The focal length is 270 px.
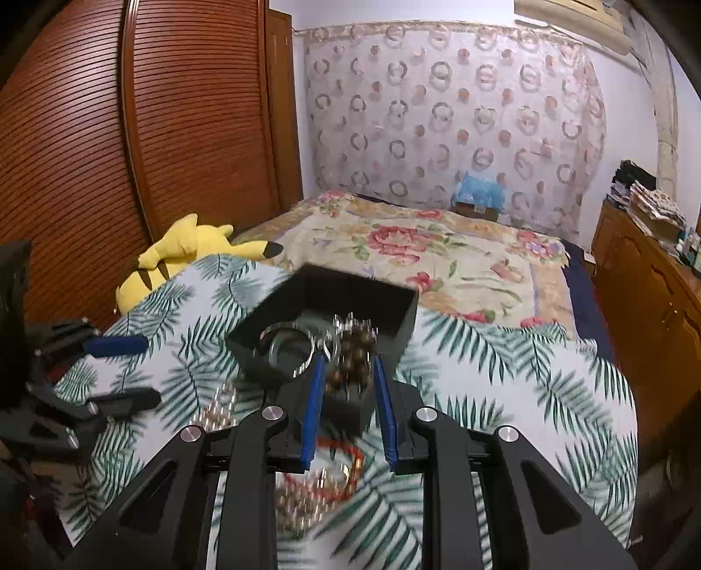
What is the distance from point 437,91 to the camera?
4.588ft

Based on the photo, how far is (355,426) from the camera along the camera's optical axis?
0.183m

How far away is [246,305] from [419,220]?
1078 mm

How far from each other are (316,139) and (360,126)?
0.422m

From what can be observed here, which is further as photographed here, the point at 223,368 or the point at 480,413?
the point at 223,368

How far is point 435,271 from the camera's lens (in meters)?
0.884

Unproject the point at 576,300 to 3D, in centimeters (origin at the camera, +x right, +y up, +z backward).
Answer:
(81.6, -1.4, -71.6)

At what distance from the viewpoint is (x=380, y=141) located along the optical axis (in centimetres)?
179.5

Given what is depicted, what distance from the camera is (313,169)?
7.164ft

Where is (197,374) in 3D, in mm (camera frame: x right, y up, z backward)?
(-159, -82, -243)

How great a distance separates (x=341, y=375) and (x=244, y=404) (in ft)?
0.308

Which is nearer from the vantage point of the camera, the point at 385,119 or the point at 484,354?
the point at 484,354

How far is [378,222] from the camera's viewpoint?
48.62 inches

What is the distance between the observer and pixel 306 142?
204.9 cm

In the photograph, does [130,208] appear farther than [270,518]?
Yes

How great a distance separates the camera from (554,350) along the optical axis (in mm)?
234

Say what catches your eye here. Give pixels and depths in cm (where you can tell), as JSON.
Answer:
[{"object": "brown beads", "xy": [355, 360], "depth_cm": 22.3}, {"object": "slatted wooden wardrobe", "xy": [132, 131]}]

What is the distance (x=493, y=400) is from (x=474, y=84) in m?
1.971
